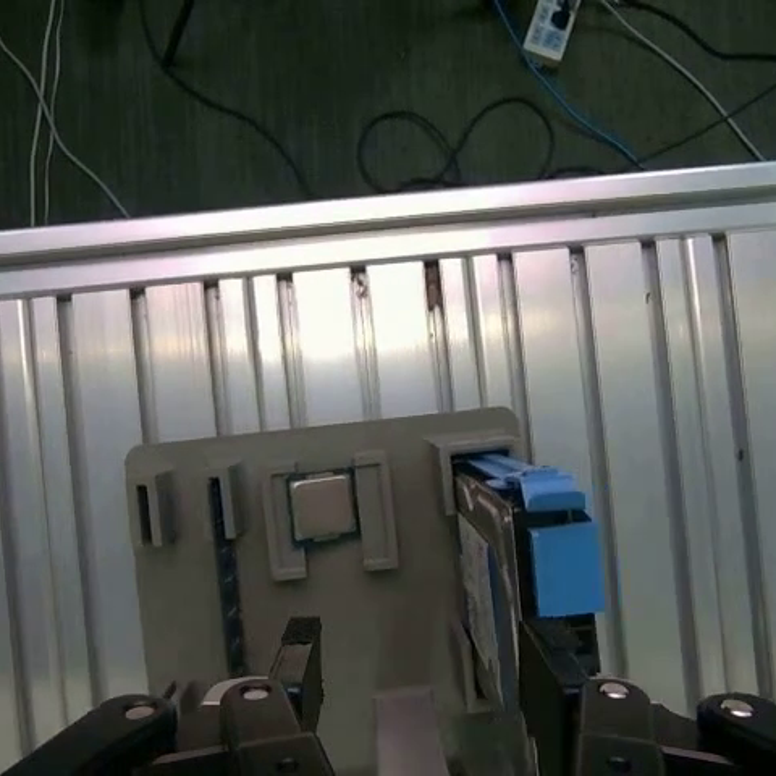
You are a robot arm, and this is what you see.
Determine the physical width of the small square silver chip at (x=322, y=506).
a. 10.9 cm
b. 5.8 cm
c. 3.1 cm
c. 3.1 cm
Of the two, the disk at (x=490, y=566) and the small square silver chip at (x=322, y=506), which one is farther back?
a. the disk
b. the small square silver chip
b. the small square silver chip
